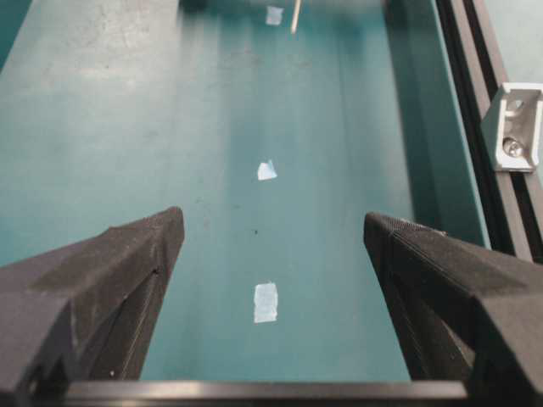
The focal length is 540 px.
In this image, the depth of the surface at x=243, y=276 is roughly twenty-four centimetres.
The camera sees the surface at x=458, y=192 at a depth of twenty-seven centimetres.
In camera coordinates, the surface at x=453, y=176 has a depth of twenty-eight centimetres.
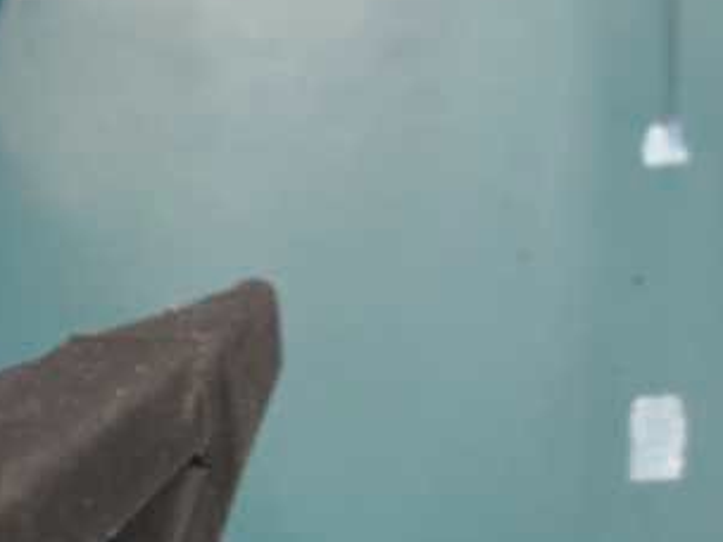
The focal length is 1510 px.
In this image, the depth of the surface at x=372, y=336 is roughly thirty-one centimetres.
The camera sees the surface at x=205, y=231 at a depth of thirty-two centimetres.
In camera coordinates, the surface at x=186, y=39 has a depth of thirty-five centimetres.
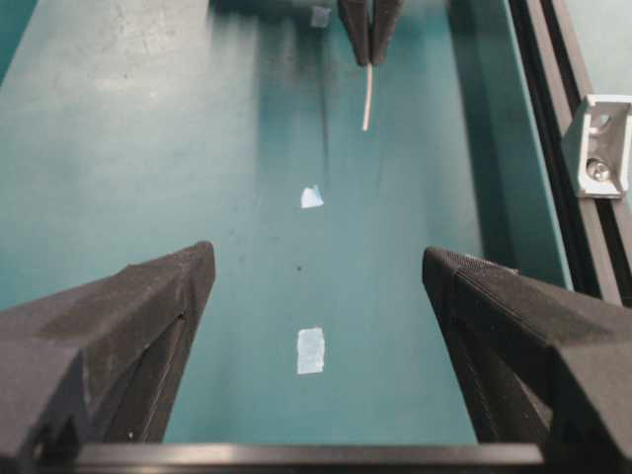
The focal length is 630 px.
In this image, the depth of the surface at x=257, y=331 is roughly twenty-four centimetres.
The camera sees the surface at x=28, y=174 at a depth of twenty-eight centimetres.
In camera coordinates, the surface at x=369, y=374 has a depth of twenty-three centimetres.
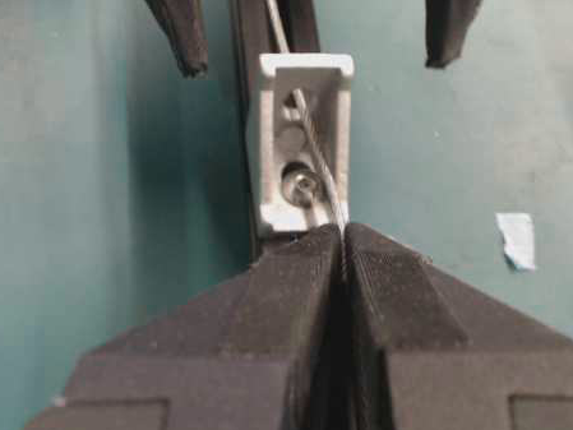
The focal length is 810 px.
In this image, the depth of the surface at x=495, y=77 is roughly twenty-five centimetres.
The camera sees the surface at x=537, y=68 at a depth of twenty-six centimetres.
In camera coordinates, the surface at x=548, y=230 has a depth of twenty-three centimetres.
